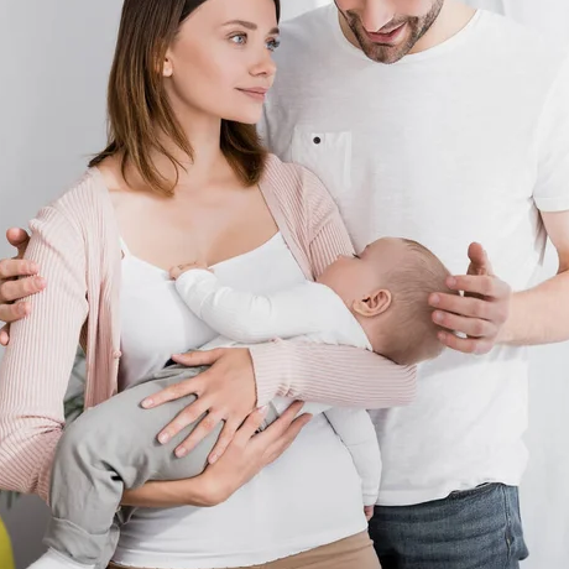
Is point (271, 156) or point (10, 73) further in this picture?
point (10, 73)

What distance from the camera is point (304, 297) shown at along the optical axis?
1548 mm

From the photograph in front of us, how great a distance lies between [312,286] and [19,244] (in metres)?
0.49

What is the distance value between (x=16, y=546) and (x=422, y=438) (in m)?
1.75

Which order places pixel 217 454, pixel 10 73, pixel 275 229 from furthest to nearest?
pixel 10 73, pixel 275 229, pixel 217 454

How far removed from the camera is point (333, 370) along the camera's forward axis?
1508 mm

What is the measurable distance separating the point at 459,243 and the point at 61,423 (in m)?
0.71

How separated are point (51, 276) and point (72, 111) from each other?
1422 mm

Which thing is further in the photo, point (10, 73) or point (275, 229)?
point (10, 73)

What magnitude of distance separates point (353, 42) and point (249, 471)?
793 mm

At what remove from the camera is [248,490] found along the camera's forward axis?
60.1 inches

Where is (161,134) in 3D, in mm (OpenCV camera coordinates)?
(-205, -251, 1713)

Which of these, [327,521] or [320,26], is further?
[320,26]

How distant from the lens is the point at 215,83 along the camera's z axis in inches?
65.0

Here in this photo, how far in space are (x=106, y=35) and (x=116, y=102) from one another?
45.8 inches

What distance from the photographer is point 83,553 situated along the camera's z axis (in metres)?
1.36

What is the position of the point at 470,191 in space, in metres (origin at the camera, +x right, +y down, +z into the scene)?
(0.31, -0.16, 1.70)

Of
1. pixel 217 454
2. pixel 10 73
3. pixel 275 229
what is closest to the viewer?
pixel 217 454

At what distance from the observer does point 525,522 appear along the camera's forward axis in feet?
6.57

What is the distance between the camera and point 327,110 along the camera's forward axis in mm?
1789

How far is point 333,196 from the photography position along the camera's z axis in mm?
1784

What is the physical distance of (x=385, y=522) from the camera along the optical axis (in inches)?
68.7

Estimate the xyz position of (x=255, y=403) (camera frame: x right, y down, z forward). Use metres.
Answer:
(-0.04, 0.17, 1.46)
